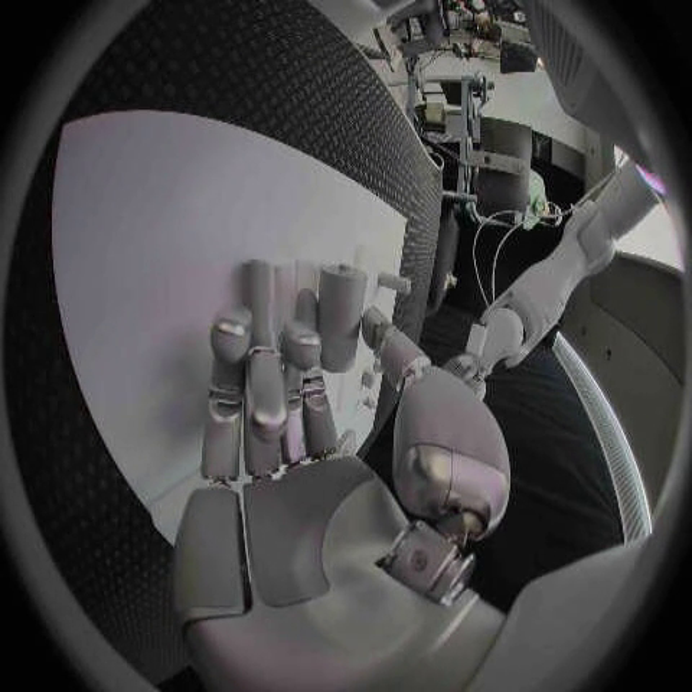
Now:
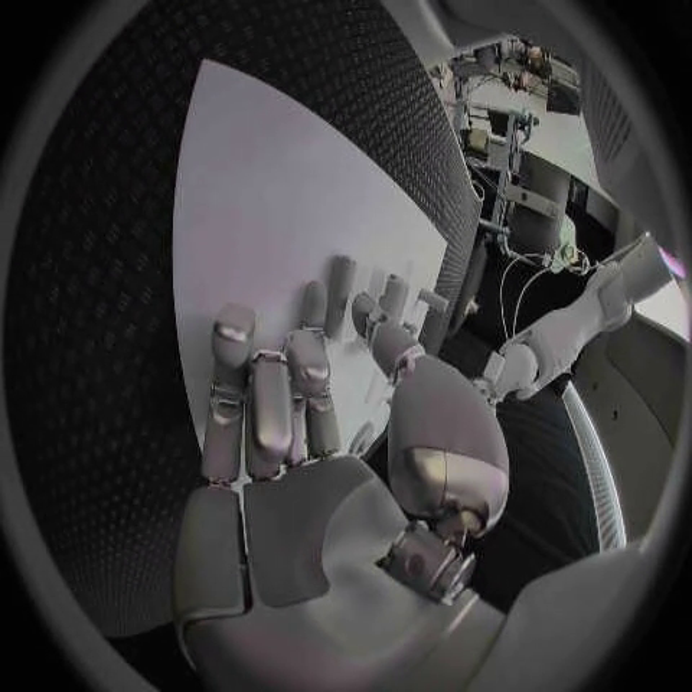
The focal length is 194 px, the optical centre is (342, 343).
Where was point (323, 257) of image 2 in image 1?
[236, 271]
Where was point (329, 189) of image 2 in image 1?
[228, 192]
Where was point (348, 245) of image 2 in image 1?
[267, 249]
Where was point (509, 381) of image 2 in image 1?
[495, 350]
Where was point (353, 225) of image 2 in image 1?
[271, 224]
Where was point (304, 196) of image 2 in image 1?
[197, 210]
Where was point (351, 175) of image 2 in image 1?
[256, 167]
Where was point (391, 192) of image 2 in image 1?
[318, 175]
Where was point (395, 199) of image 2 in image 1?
[326, 182]
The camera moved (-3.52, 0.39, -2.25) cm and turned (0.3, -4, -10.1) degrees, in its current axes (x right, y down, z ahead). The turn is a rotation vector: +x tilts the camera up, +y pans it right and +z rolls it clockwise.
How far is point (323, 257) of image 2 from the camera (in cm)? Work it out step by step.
In image 1: (236, 271)
Lens distortion: too large to triangulate
Estimated depth ≈ 12.8 cm
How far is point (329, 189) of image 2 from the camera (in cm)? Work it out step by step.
In image 1: (228, 192)
Lens distortion: too large to triangulate
Estimated depth ≈ 10.9 cm
